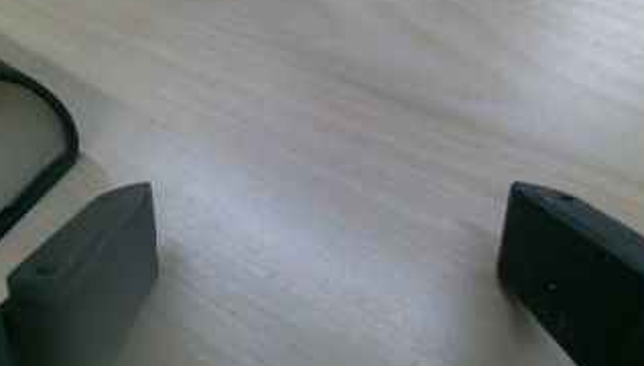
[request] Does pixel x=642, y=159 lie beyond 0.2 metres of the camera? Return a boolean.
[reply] False
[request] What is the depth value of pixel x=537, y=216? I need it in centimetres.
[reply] 8.1
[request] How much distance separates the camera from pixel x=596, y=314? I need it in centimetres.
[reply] 6.8
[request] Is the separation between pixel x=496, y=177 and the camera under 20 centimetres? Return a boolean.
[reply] True
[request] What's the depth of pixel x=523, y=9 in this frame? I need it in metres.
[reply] 0.150
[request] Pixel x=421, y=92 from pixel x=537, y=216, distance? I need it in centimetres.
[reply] 6.0
